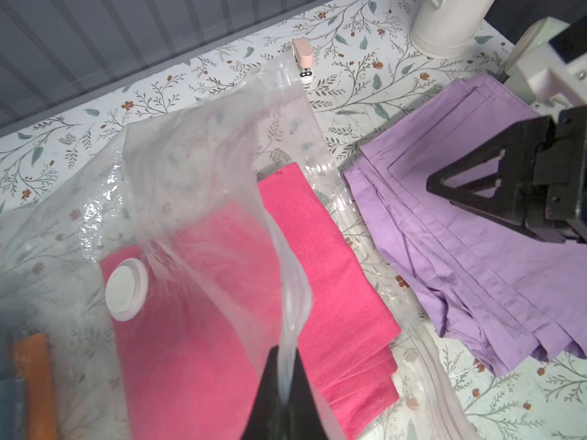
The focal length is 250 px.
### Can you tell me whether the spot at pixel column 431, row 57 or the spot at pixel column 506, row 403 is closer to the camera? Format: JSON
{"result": "spot at pixel column 506, row 403"}

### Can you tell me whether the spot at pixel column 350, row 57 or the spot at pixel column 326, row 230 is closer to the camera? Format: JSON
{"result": "spot at pixel column 326, row 230"}

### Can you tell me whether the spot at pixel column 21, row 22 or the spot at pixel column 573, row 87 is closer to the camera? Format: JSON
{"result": "spot at pixel column 573, row 87"}

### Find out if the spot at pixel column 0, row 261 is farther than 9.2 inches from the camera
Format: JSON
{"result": true}

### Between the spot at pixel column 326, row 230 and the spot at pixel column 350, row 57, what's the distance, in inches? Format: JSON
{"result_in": 12}

